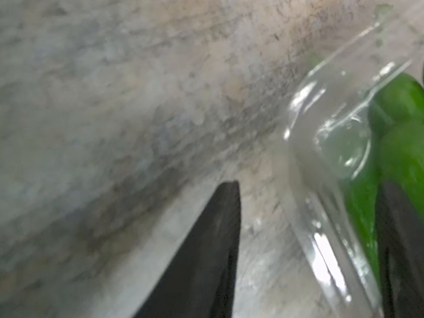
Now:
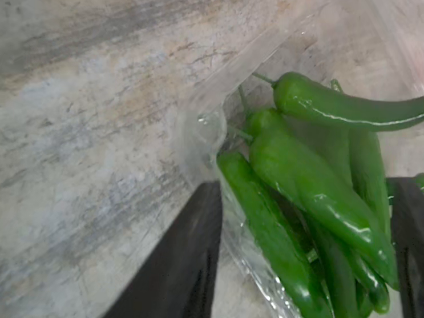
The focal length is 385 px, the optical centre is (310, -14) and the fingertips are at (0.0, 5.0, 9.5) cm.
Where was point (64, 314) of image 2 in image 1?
out of view
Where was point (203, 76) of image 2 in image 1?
out of view
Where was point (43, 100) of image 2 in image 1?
out of view
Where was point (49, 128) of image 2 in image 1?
[61, 20]
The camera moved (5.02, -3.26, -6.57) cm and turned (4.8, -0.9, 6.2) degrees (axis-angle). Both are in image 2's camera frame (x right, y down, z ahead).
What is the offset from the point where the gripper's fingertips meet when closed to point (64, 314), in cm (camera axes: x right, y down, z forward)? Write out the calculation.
In image 1: out of view, so can't triangulate
Depth by eye ≈ 14.4 cm
Right of the camera ≈ -9.2 cm
Down from the camera ≈ 11.5 cm
From the fingertips = (right, down, depth) - fingertips = (-9.2, 11.5, 14.4) - (0.0, 5.0, 9.5) = (-9.2, 6.5, 4.9) cm
Between the fingers? no
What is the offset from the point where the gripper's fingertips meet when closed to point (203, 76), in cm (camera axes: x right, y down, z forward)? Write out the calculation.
In image 1: out of view, so can't triangulate
Depth by eye ≈ 20.2 cm
Right of the camera ≈ -5.6 cm
Down from the camera ≈ 4.4 cm
From the fingertips = (right, down, depth) - fingertips = (-5.6, 4.4, 20.2) - (0.0, 5.0, 9.5) = (-5.6, -0.6, 10.7) cm
Between the fingers? no
